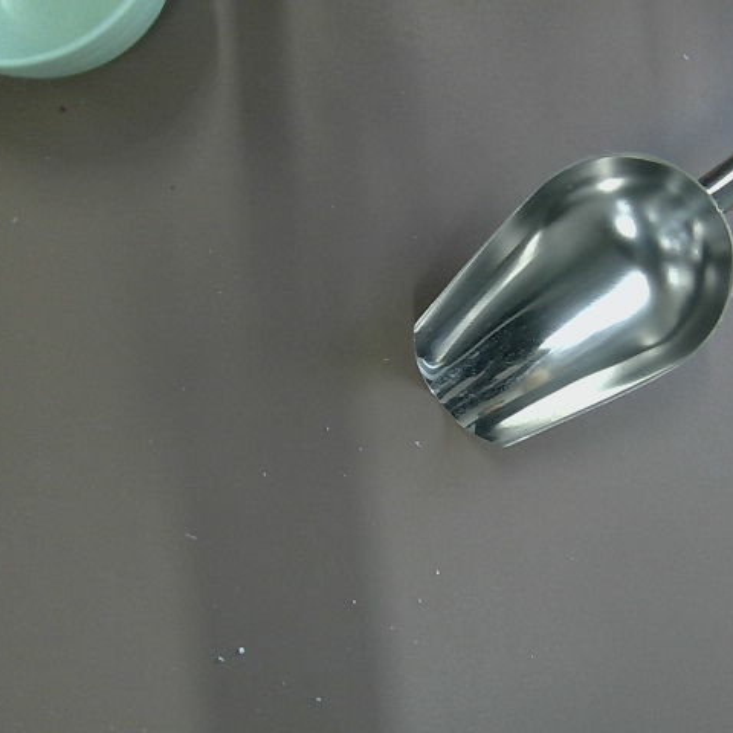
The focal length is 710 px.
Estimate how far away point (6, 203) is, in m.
0.340
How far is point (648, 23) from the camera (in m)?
0.336
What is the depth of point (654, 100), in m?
0.336
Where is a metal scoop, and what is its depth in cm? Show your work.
Pixel: (576, 312)
Edge pixels: (609, 156), (731, 292)
Size in the image = sqrt((731 - 609)^2 + (292 - 156)^2) = 183 px
True size: about 7.7 cm
Distance = focal length * true size / size in the image = 710 * 7.7 / 183 = 29.9 cm
